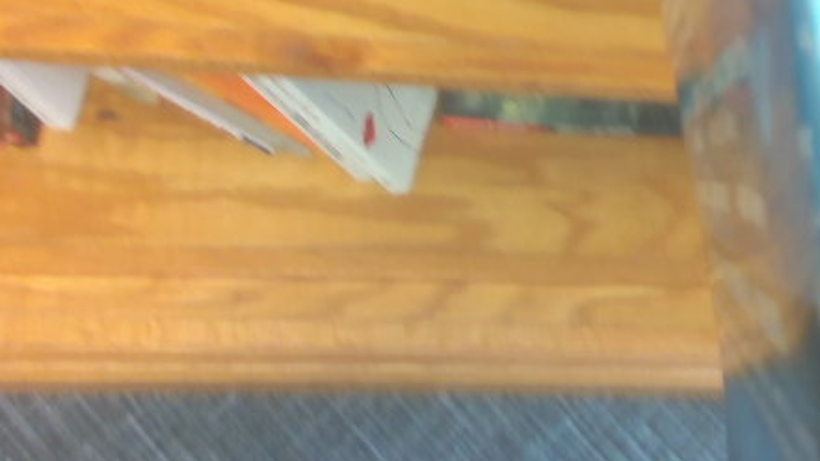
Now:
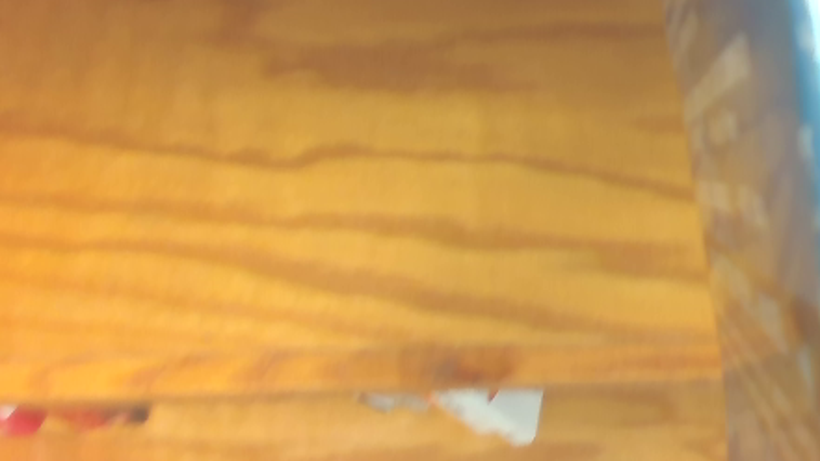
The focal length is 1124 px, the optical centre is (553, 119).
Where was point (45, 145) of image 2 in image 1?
out of view
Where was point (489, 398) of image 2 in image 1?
[366, 144]
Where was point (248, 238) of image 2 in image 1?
out of view
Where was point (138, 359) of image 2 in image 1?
[7, 18]
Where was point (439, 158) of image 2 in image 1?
out of view
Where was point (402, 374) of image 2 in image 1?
[256, 53]
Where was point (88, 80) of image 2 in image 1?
out of view
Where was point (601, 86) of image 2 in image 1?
out of view
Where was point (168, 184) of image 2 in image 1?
out of view
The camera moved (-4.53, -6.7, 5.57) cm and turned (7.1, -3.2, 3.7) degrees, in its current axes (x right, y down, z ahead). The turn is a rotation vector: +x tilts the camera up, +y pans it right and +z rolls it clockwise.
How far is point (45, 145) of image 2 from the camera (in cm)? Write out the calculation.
In image 1: out of view, so can't triangulate
Depth ≈ 52.0 cm
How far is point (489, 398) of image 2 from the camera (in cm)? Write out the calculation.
In image 1: (366, 144)
Lens distortion: small
Without the rotation = (366, 144) rotated by (-7.1, 3.2, -3.7) degrees = (435, 294)
Parallax in y = 294 − 398 = -104 px
Pixels from centre = 294 − 119 = 175 px
Depth = (focal length × move down − pixels from centre × move ahead) ÷ parallax = (1124 × (-6.7) − 175 × 5.57) ÷ (-104) = (-7530.8 − 974.75) ÷ (-104) = -8505.55 ÷ (-104) = 81.8 cm
